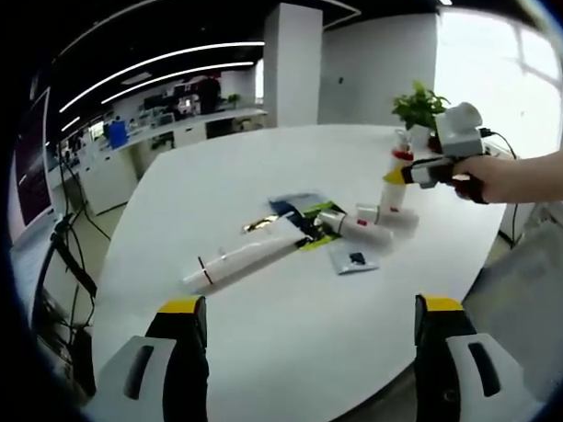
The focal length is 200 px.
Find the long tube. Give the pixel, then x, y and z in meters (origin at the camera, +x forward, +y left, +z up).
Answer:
(245, 258), at (0.250, 0.049, -0.063)

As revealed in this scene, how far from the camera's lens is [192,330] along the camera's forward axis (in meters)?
0.070

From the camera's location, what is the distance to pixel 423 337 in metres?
0.054

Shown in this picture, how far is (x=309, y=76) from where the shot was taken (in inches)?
93.47

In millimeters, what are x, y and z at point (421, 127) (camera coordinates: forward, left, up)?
(744, -706, 446)

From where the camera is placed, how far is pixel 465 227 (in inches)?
11.13

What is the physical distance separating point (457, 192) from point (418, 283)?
15.1 centimetres

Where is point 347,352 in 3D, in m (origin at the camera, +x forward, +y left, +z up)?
(0.152, -0.063, -0.146)

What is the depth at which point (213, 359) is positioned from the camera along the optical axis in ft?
0.501

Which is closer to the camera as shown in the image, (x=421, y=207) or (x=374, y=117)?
(x=421, y=207)

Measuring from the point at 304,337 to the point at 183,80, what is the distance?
240.34 inches

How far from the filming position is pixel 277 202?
0.383 m

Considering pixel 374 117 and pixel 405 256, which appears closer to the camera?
pixel 405 256

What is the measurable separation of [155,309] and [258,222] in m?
0.226

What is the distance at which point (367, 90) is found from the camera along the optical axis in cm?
230.4

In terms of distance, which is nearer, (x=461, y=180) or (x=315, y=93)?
(x=461, y=180)

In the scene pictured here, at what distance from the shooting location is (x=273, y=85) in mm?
2373

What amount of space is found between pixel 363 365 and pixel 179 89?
541.3 centimetres
